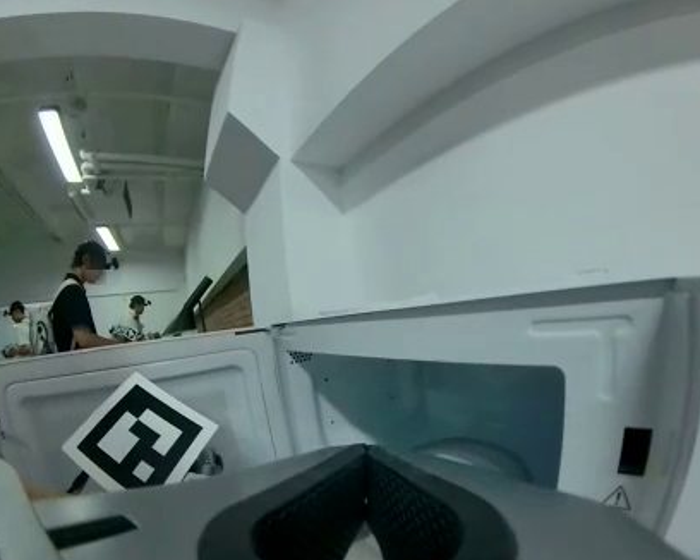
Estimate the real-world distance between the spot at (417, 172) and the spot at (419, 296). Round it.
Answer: Approximately 29 centimeters.
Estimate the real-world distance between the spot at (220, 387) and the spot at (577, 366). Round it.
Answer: Approximately 32 centimeters.
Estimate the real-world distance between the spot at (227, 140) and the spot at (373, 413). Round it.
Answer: Approximately 87 centimeters.
